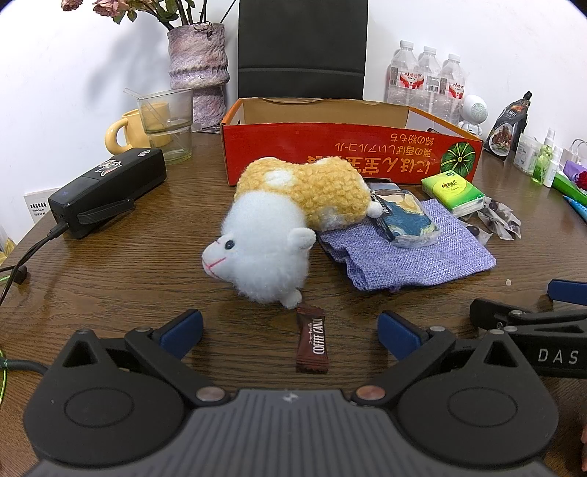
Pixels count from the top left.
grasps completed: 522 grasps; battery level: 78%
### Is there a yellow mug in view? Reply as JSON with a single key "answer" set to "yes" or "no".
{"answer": "yes"}

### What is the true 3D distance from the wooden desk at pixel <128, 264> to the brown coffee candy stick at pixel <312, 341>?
Approx. 0.153 m.

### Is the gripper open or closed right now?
Open

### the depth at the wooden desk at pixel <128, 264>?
Approx. 0.190 m.

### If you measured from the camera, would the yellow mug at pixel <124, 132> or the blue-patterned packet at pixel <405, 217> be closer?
The blue-patterned packet.

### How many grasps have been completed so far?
522 grasps

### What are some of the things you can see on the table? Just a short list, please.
Plush toy, red box, cloth, vase, water bottles, brown stick packet

